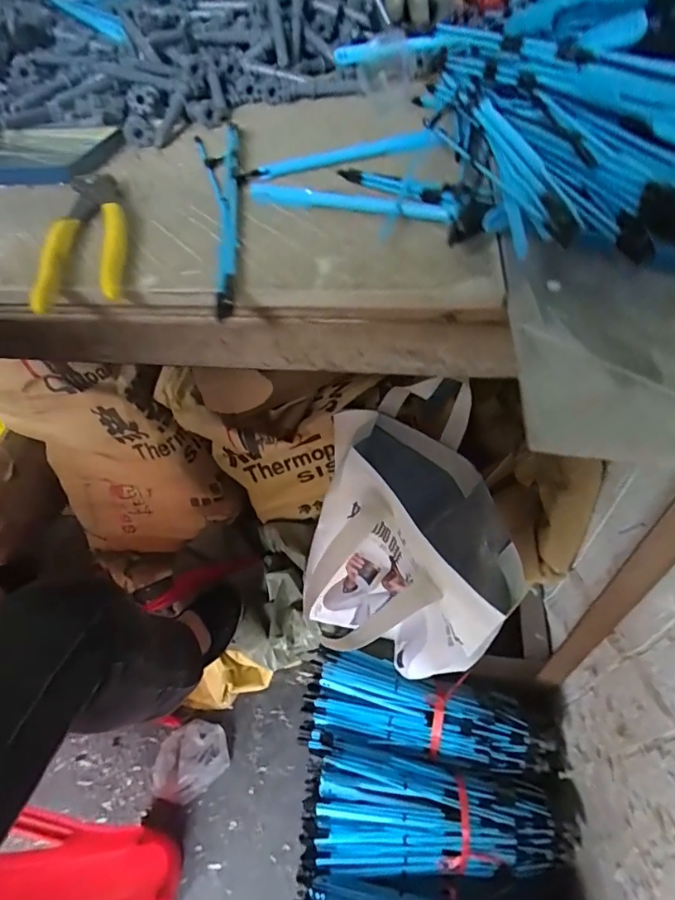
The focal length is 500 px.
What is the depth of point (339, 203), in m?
0.31
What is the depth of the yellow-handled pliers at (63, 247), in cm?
31.9
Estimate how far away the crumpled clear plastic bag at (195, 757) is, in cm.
79.1
